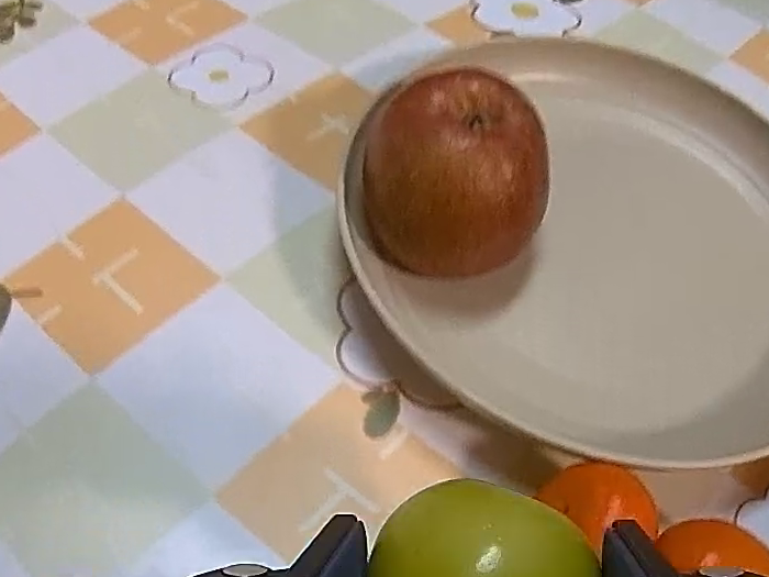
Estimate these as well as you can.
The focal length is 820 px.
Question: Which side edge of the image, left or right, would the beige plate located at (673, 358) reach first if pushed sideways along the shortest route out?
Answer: right

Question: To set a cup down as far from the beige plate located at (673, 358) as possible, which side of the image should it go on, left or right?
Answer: left

